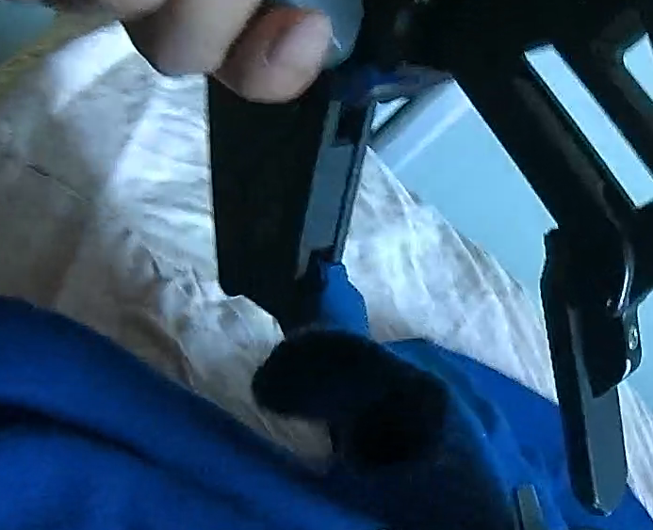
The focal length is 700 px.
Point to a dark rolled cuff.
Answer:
[349,395]

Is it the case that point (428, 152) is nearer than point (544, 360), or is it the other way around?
point (544, 360)

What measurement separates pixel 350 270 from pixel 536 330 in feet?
0.597

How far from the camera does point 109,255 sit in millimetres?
233

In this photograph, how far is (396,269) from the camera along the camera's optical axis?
0.369 meters

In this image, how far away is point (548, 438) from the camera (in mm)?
334

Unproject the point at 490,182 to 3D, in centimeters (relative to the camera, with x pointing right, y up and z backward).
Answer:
(18.5, 9.6, -78.8)

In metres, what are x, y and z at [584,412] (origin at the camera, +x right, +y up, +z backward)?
(0.055, -0.032, -0.143)

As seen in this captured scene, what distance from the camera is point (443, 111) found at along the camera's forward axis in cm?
73.7

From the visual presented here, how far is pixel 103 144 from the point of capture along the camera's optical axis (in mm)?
271

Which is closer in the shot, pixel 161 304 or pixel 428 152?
pixel 161 304

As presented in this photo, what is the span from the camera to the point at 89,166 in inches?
10.14

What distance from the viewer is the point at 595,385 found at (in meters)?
0.143

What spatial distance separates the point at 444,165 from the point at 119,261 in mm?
595

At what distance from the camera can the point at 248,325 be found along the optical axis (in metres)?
0.254

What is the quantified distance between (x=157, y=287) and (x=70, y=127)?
81mm

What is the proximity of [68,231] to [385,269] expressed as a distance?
17.7 cm
